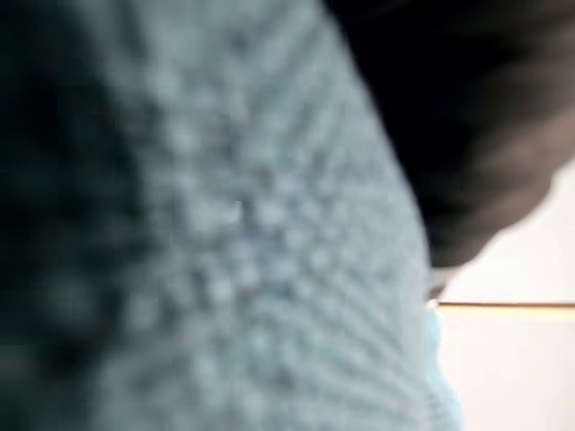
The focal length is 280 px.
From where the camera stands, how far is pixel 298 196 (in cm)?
3.5

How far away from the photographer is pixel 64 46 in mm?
31

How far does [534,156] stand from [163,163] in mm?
62

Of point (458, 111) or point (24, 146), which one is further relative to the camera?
point (458, 111)

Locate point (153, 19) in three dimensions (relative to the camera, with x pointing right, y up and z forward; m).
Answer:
(-0.016, 0.024, 0.031)

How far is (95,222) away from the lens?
3.1cm

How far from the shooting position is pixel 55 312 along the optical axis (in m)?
0.03

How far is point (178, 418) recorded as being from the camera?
29mm

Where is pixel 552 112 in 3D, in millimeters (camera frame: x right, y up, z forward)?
(50, 23, 54)

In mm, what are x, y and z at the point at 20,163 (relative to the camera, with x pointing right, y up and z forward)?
(-28, 7, 29)

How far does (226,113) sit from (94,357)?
0.101ft

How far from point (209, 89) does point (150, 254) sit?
0.02m

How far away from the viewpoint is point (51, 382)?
1.09 inches

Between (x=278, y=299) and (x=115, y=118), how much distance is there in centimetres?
2.8

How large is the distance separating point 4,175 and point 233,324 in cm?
2.8

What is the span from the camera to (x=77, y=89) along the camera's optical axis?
0.03 meters

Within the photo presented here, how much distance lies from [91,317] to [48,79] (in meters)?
0.03

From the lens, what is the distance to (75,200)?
3.1cm

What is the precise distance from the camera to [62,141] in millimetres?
31
